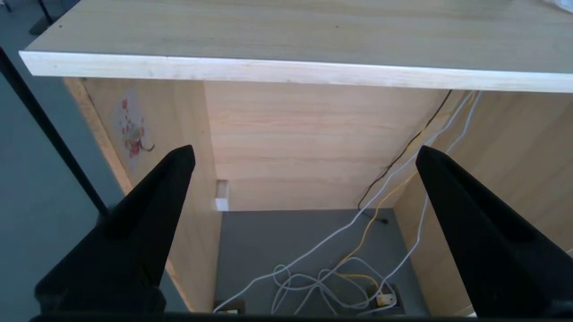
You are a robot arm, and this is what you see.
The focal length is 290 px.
So how far away from us is the surface at column 342, row 246 in this picture? -> 113.3 centimetres
How far into the scene is the surface at column 384, row 254, counting from the camera? -> 113.2 centimetres
I'd like to know how much farther the surface at column 22, row 114 is than the surface at column 222, row 115 from where the camera is. -> 51.9 centimetres
